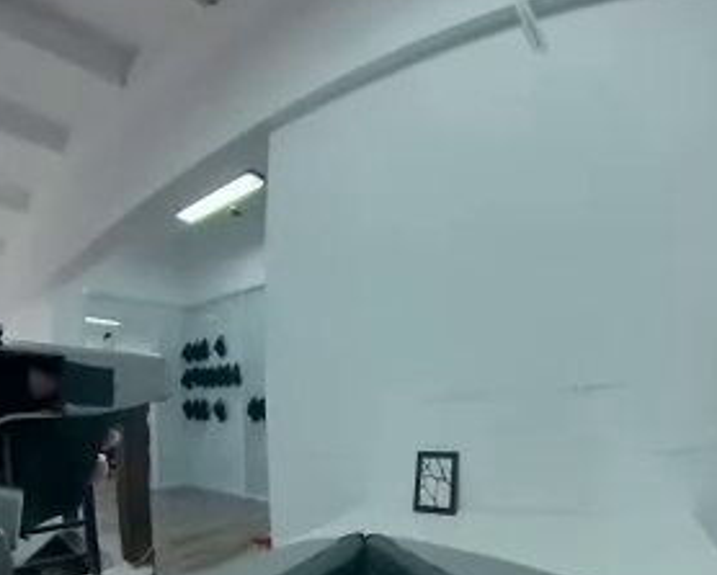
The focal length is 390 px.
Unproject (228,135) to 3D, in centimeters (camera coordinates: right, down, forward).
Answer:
(-56.2, -67.0, 164.0)

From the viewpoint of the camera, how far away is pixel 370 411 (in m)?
1.038

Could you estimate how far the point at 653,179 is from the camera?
30.32 inches

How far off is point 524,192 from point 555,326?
34.9 centimetres

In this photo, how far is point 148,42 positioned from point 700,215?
3.288 m

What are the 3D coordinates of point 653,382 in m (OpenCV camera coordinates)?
(0.622, 0.182, 0.678)

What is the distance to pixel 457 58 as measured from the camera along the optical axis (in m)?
1.139

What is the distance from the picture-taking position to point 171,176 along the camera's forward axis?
186.3cm

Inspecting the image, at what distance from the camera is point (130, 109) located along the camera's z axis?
2.492 metres

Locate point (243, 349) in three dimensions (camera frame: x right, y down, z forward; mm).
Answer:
(-1253, 654, 4111)

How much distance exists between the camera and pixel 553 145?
0.921 m

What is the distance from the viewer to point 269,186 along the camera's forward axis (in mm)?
1492

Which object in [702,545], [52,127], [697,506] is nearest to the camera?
[702,545]

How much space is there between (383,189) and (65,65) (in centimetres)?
308.2

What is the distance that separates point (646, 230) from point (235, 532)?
10.511ft

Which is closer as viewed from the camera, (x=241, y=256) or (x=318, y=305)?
(x=318, y=305)

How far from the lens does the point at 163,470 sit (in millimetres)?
4104

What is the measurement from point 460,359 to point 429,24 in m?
1.061

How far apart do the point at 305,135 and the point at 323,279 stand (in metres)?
0.587

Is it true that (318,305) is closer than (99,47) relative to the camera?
Yes

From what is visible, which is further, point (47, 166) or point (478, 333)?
point (47, 166)

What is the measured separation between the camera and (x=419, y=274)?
1.052 meters

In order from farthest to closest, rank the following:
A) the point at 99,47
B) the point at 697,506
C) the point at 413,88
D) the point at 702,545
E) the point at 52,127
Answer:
1. the point at 52,127
2. the point at 99,47
3. the point at 413,88
4. the point at 697,506
5. the point at 702,545
